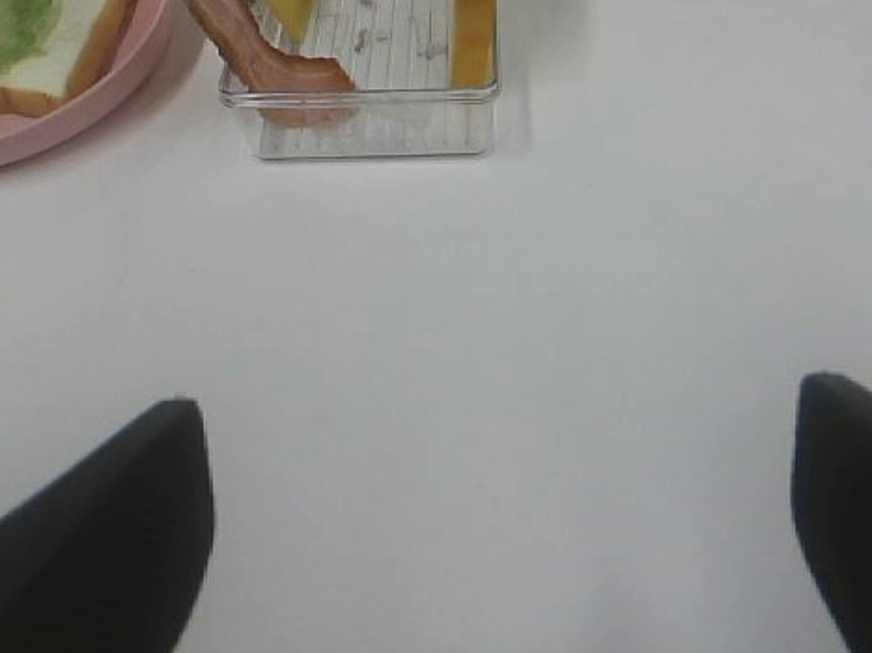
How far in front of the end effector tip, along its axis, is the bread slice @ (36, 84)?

0.374 m.

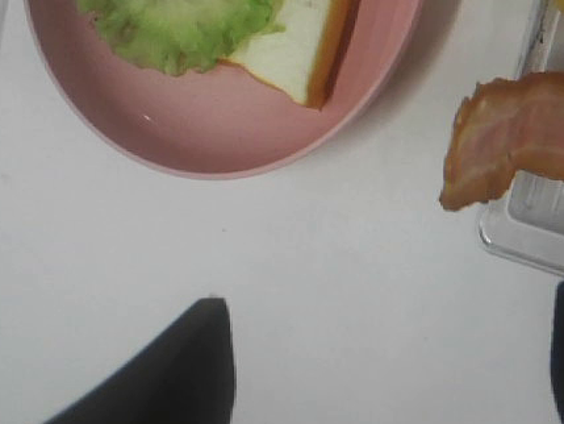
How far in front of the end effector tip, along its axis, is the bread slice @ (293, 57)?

0.192 m.

